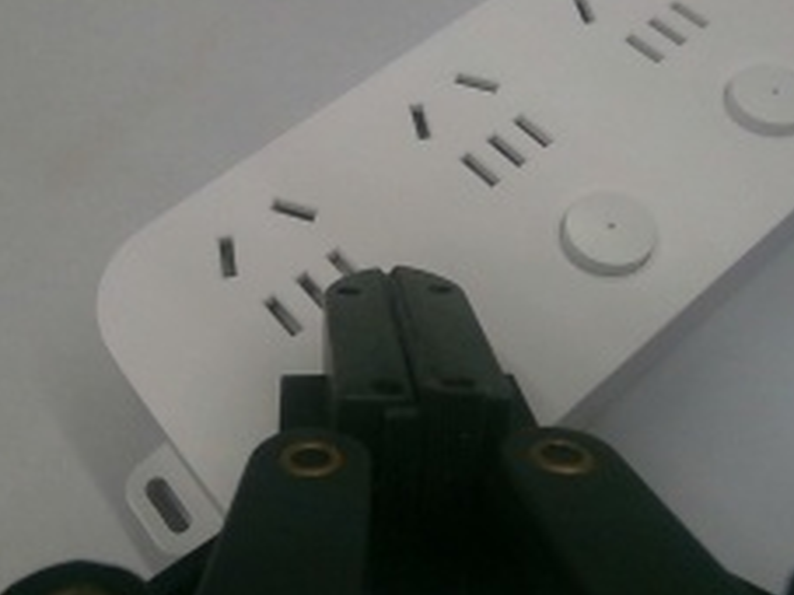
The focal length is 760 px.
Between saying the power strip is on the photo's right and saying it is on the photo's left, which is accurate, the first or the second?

the first

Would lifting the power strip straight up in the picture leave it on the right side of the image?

yes

